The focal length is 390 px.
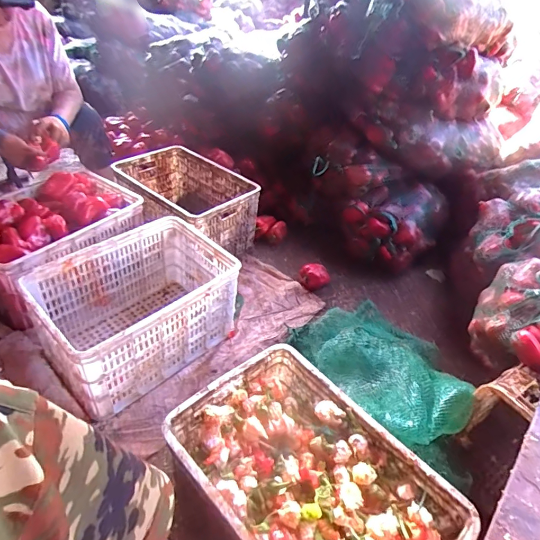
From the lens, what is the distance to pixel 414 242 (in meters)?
1.489

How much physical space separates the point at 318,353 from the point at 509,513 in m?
0.585

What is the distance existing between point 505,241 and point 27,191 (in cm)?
153.8

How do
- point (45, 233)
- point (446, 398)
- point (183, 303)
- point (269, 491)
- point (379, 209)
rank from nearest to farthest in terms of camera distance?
point (269, 491), point (446, 398), point (183, 303), point (45, 233), point (379, 209)

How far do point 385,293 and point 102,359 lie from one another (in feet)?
3.436

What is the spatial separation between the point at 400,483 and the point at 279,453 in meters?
0.246

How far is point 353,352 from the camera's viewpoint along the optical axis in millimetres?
1096

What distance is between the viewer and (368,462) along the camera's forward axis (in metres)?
0.796

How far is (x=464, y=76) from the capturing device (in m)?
1.336

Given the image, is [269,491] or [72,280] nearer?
[269,491]

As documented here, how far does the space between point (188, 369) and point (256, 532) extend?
0.553 meters

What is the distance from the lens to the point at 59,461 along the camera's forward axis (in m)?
0.241

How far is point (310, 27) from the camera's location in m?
1.615

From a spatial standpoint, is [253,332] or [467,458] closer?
[467,458]

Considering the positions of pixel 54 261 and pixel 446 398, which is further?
pixel 54 261

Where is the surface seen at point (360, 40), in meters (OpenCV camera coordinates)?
(0.310, -0.788, 1.354)

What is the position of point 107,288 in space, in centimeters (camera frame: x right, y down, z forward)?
(-52.5, 5.9, 127.2)

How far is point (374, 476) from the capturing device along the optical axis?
0.765 meters

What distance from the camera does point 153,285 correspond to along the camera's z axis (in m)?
1.410

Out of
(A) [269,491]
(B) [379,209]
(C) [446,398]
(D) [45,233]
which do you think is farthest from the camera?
(B) [379,209]

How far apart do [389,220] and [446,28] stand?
644 millimetres

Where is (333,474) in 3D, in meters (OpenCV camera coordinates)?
(0.127, 0.409, 0.791)

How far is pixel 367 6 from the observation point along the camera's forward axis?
1367mm
